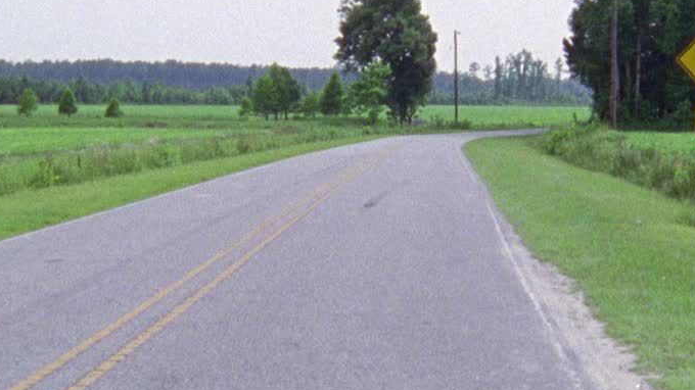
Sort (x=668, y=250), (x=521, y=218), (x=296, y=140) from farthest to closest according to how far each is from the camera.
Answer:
(x=296, y=140), (x=521, y=218), (x=668, y=250)

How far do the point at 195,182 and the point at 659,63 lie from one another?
49.5 m

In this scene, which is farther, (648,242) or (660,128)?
(660,128)

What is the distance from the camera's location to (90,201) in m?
20.2

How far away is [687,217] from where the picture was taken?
668 inches

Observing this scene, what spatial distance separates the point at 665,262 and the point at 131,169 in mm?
21710

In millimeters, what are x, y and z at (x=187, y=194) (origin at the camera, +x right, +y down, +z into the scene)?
(-3826, -19, 22231)

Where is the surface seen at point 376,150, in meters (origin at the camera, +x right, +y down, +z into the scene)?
(1.42, -2.19, 45.51)

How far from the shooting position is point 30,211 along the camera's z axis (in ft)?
59.2

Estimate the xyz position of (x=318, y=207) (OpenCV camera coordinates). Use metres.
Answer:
(-0.60, 0.26, 19.06)

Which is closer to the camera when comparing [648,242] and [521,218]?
[648,242]

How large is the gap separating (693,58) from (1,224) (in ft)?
39.1

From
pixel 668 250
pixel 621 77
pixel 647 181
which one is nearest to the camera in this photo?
pixel 668 250

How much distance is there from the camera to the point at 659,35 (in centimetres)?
6494

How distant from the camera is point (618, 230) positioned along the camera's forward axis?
15.2 metres

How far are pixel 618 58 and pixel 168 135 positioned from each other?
106 feet

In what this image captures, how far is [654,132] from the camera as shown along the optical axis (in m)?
55.3

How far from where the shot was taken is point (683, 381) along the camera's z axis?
6.56 m

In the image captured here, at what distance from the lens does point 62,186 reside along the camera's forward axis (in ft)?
79.2

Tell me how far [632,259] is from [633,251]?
2.48 ft

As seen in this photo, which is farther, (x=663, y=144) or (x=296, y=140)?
(x=296, y=140)

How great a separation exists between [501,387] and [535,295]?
3.69m

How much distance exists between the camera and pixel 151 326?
8.36m
